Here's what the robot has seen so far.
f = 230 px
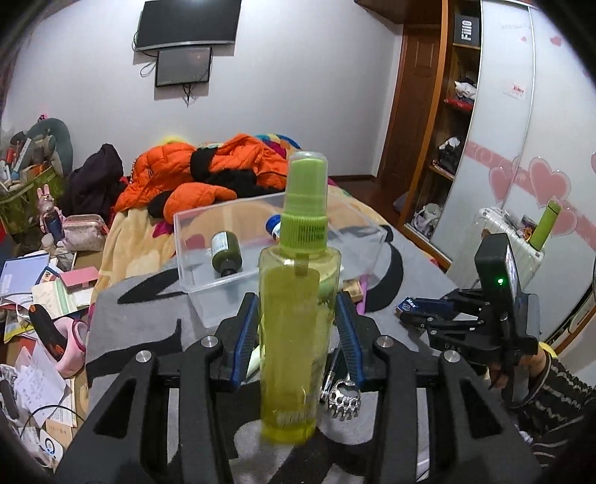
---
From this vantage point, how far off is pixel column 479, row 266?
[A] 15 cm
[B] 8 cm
[A] 15 cm

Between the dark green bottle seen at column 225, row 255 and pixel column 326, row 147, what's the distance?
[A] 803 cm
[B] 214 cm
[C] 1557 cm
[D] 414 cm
[B] 214 cm

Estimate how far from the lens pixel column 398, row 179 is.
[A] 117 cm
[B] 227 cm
[B] 227 cm

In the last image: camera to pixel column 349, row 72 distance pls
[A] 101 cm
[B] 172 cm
[B] 172 cm

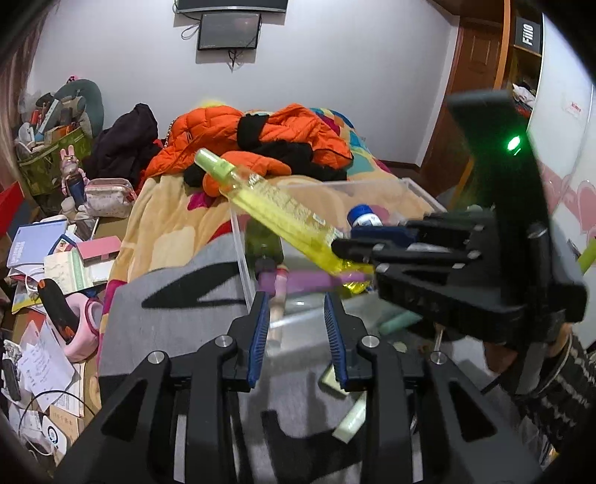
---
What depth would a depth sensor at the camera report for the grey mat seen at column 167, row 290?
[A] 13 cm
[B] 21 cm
[B] 21 cm

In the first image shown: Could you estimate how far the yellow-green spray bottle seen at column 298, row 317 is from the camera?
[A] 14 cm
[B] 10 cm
[B] 10 cm

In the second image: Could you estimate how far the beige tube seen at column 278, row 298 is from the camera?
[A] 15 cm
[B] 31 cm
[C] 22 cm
[C] 22 cm

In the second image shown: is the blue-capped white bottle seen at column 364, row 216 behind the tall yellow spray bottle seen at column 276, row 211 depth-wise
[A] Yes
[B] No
[A] Yes

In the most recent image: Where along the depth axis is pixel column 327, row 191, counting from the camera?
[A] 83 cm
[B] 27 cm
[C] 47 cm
[B] 27 cm

